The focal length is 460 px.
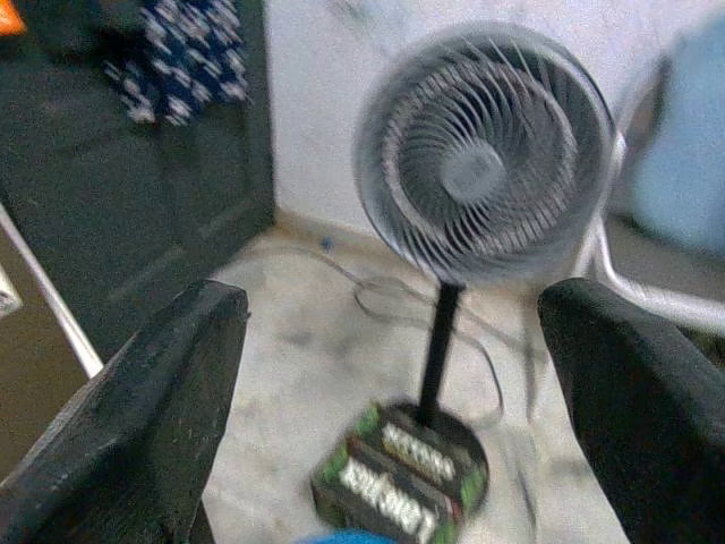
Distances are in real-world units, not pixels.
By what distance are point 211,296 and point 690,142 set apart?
1.05 metres

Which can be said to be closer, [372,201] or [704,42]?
[372,201]

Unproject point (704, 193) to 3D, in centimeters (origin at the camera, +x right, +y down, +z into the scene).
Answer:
(65.3, -14.5, 88.2)

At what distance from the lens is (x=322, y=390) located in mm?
1044

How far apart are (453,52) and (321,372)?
814 millimetres

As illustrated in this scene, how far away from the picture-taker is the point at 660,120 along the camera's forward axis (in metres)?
0.91

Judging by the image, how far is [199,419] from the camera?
0.07 meters

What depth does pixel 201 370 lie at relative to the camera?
2.91 inches

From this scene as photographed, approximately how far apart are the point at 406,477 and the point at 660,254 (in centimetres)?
64.1

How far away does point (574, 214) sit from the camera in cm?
45.8

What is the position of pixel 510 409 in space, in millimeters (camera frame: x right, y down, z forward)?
(327, 312, 1022)

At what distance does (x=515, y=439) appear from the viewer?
962 millimetres

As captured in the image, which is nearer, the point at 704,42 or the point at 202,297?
the point at 202,297

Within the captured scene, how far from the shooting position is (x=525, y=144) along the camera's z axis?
1.481 ft

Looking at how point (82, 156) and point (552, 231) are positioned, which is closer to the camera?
point (552, 231)

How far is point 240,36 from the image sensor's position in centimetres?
107.0

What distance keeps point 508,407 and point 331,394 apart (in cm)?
39.4

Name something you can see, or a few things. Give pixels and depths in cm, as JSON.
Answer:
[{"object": "fan", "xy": [486, 154], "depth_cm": 45.3}]
